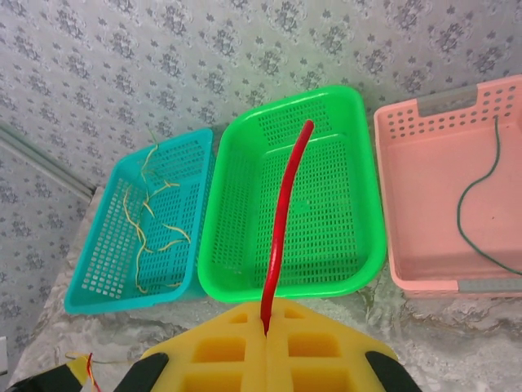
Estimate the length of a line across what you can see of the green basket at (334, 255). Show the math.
Real size: about 26.8 cm
Edges: (208, 198), (378, 188)
Apparent size = sqrt((378 - 208)^2 + (198 - 188)^2) = 170 px
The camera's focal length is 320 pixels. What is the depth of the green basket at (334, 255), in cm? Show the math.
Depth = focal length * real size / apparent size = 320 * 26.8 / 170 = 50.4 cm
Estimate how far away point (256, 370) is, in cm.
5.8
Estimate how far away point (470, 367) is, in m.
0.355
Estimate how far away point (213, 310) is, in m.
0.531
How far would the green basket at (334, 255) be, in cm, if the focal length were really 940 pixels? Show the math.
Depth = focal length * real size / apparent size = 940 * 26.8 / 170 = 148.2 cm
